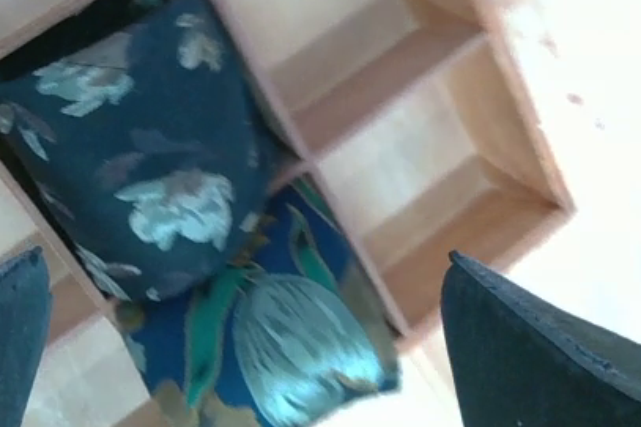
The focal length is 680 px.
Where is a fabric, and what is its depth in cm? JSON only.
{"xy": [260, 350], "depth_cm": 19.9}
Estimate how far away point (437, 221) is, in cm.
31.1
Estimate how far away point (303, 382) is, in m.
0.20
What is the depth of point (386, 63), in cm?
27.4
